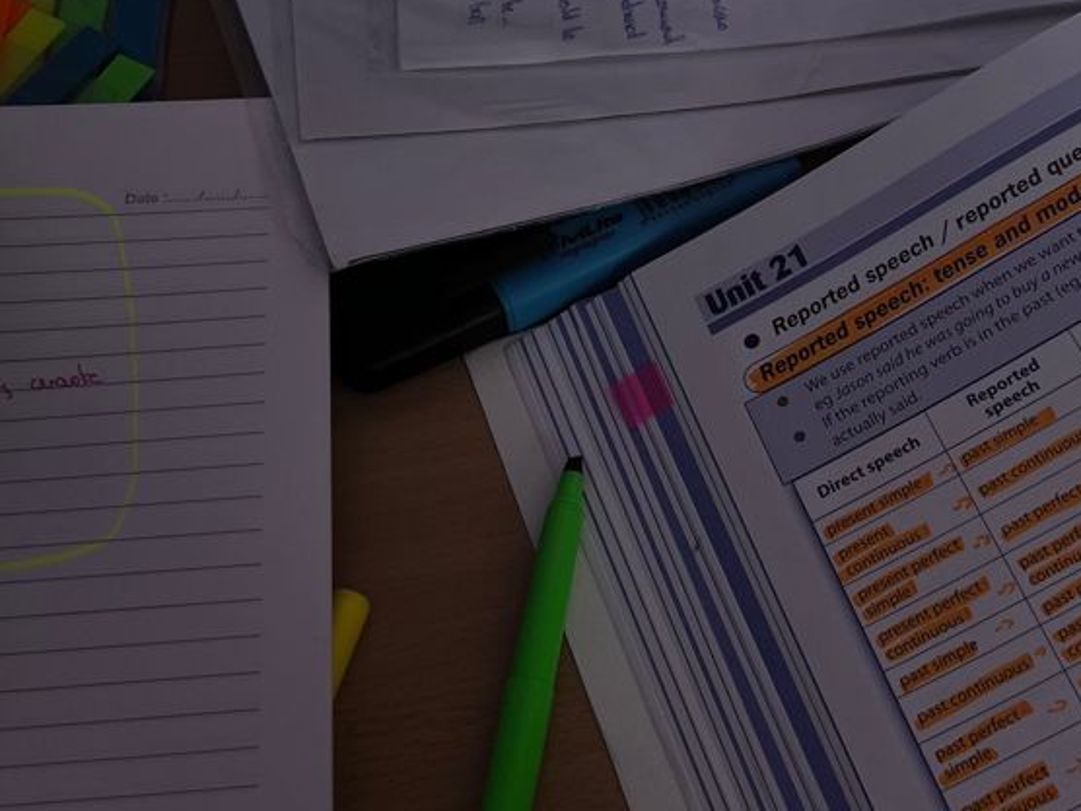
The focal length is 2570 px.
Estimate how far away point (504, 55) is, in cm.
52.1
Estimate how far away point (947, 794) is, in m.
0.443
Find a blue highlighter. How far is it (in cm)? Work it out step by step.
Location: (514, 279)
Edges: (333, 345), (800, 172)
Size in the image = √((800 - 333)² + (345 - 172)²) = 498 px
Physical size ≈ 9.7 cm
Depth = focal length · physical size / size in the image = 2570 · 9.7 / 498 = 50.1 cm
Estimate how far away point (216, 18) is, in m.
0.540
